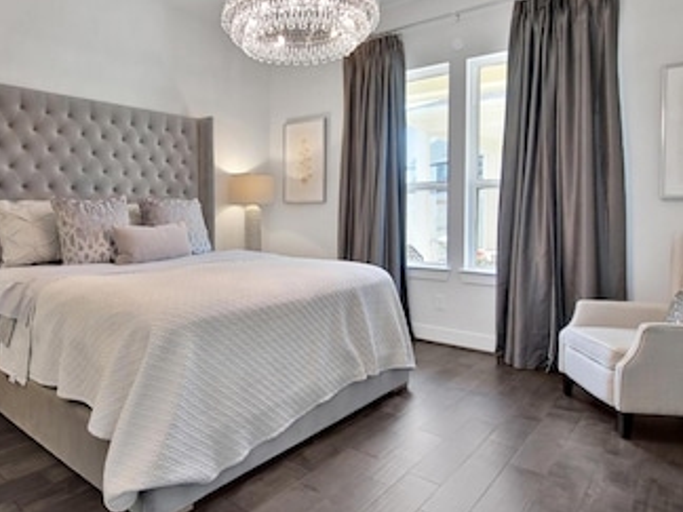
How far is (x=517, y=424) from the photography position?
2.81 meters

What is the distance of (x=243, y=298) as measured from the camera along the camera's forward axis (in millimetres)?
2001

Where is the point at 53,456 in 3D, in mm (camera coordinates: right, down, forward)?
(-1299, 895, 2051)

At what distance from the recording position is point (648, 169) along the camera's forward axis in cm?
351

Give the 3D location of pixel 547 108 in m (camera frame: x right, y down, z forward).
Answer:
(1.36, -1.04, 3.65)

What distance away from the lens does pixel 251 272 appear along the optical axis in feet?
8.37

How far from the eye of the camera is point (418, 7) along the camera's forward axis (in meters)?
4.18

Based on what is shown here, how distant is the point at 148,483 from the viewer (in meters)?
1.52

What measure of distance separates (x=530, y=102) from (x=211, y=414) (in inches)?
122

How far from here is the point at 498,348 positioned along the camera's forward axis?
3.92 m

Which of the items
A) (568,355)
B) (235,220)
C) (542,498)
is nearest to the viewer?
(542,498)

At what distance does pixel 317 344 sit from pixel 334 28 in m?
1.62

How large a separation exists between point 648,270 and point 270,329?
2.68 meters

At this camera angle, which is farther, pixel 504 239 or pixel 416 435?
pixel 504 239

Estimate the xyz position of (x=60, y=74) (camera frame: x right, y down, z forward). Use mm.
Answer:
(-2055, -1321, 3167)

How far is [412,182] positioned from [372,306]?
6.62 ft

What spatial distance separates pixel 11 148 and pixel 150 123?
1145mm

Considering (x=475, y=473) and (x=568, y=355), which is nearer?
(x=475, y=473)

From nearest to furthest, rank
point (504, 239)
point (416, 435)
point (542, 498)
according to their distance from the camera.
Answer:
point (542, 498), point (416, 435), point (504, 239)

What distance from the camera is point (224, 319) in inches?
71.7

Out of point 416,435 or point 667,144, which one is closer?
point 416,435

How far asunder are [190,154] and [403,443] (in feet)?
9.51

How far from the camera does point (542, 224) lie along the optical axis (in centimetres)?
371
